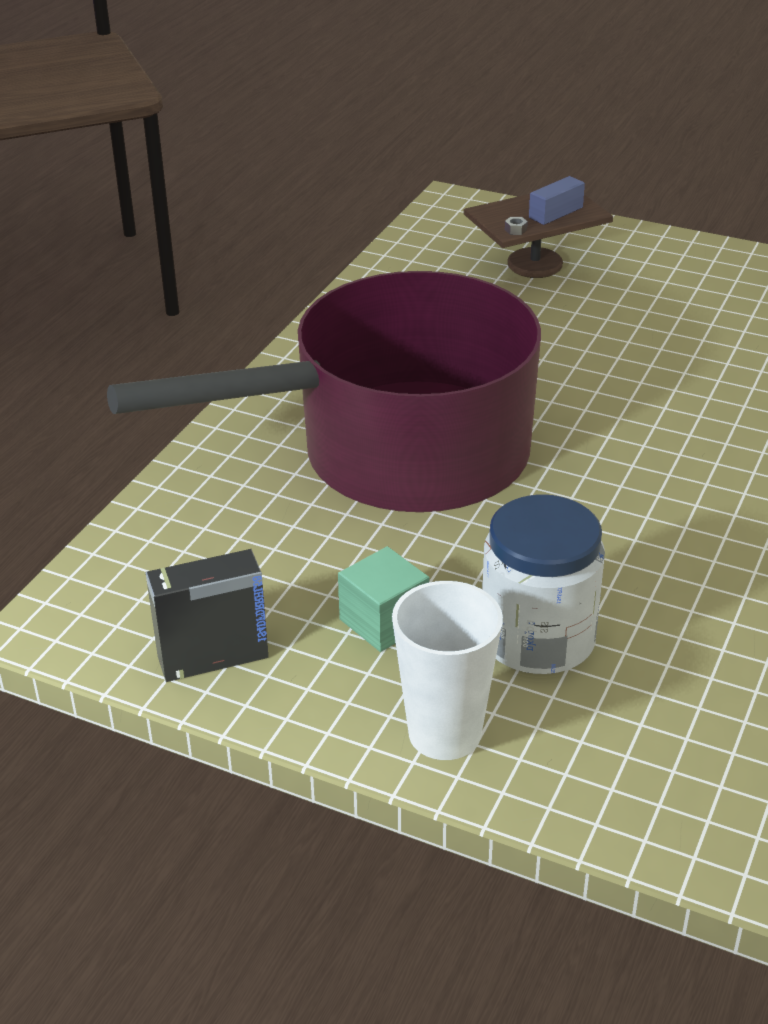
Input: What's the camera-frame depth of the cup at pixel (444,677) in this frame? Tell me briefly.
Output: It's roughly 0.92 m from the lens.
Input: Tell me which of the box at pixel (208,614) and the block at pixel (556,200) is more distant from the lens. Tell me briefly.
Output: The block is deeper.
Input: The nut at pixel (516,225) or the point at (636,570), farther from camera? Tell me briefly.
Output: The farther one is the nut at pixel (516,225).
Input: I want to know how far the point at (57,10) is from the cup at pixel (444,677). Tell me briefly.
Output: Just about 4.07 m.
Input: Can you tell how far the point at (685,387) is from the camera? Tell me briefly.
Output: Roughly 1.33 m from the viewpoint.
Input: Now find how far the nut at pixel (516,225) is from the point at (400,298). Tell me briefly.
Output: Looks like 0.21 m.
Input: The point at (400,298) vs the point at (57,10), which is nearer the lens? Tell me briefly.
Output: I'd say the point at (400,298).
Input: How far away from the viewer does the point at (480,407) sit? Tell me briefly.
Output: 1.14 m from the camera.
